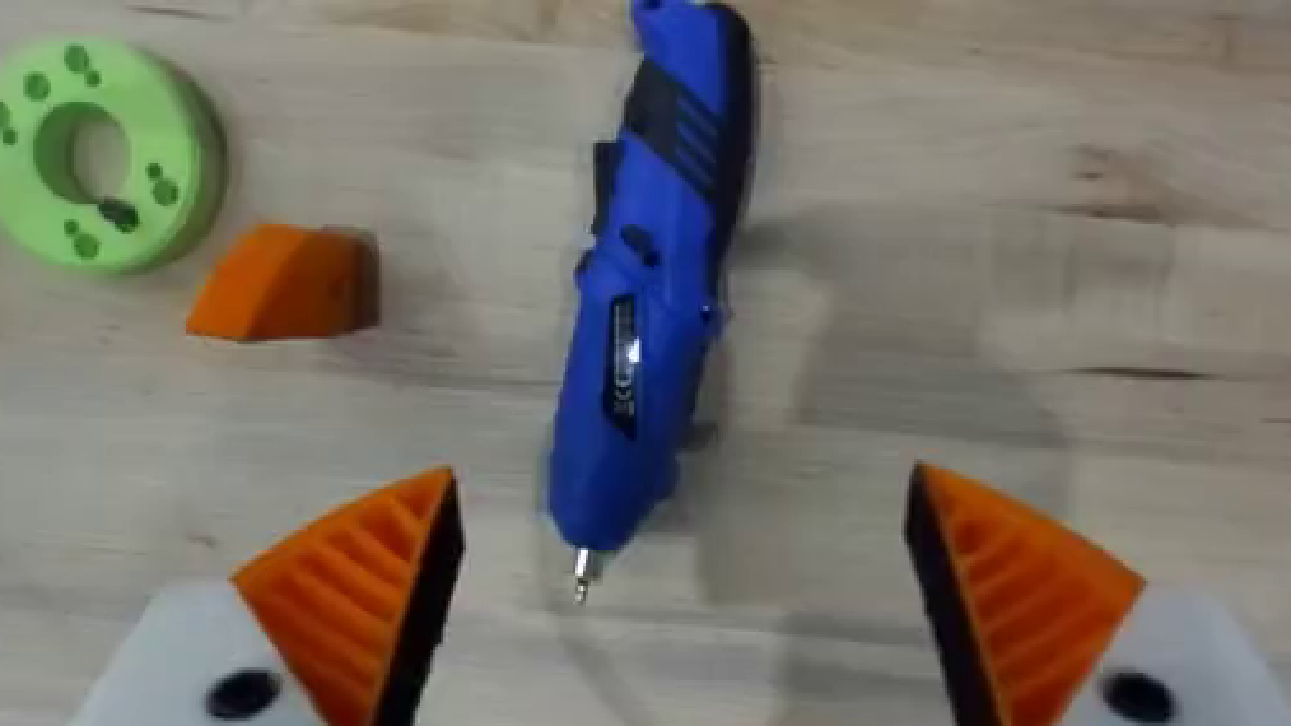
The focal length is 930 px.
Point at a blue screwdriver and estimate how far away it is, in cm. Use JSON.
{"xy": [673, 164], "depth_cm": 32.6}
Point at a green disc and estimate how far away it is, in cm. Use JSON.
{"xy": [62, 85], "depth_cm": 34.9}
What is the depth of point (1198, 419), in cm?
36.7
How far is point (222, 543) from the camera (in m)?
0.393
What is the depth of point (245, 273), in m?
0.304
